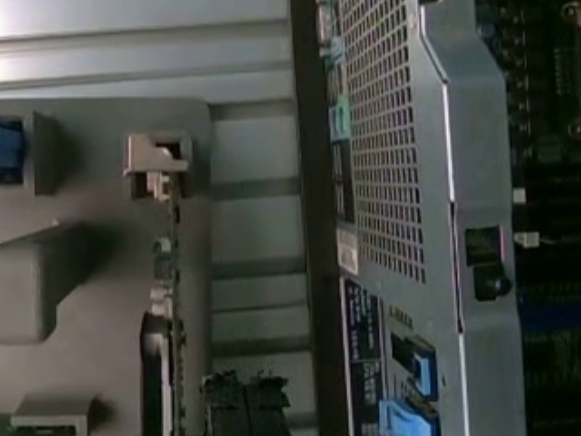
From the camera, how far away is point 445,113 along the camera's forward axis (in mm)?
196

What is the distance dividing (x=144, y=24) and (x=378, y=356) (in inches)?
7.83

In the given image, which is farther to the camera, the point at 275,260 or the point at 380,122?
the point at 275,260

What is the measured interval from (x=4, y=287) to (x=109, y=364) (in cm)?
15.3

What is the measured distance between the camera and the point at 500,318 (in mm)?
200

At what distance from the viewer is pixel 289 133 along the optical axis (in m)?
0.359

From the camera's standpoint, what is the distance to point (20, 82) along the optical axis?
341 mm

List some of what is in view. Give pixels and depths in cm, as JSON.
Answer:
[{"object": "gpu", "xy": [158, 360], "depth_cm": 27.9}]

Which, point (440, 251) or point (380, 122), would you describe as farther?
point (380, 122)

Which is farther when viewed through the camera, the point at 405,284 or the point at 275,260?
the point at 275,260

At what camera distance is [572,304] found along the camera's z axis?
362 millimetres

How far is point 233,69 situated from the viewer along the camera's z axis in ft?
1.159

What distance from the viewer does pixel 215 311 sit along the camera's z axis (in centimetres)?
36.0

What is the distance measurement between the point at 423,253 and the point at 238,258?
0.152 meters

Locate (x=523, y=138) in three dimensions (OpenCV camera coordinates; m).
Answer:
(0.110, -0.038, 0.353)

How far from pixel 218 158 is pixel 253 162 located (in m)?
0.017

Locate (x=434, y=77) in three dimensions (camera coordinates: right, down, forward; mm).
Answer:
(39, -38, 200)

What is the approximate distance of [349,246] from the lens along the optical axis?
12.81 inches
